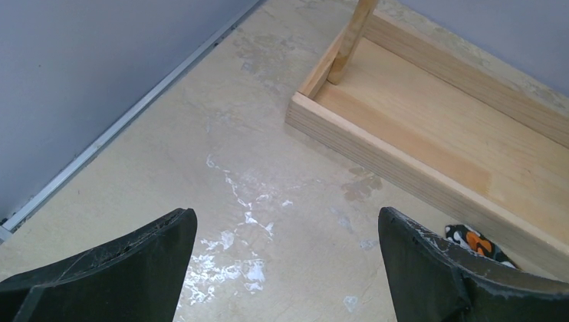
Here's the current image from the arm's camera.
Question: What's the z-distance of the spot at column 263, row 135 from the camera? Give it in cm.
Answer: 44 cm.

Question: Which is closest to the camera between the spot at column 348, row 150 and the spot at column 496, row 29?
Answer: The spot at column 348, row 150.

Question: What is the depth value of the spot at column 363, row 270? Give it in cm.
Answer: 38 cm.

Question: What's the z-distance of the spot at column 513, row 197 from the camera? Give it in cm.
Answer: 45 cm.

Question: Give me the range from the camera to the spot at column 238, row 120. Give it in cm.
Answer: 44 cm.

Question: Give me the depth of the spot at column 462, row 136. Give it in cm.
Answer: 48 cm.

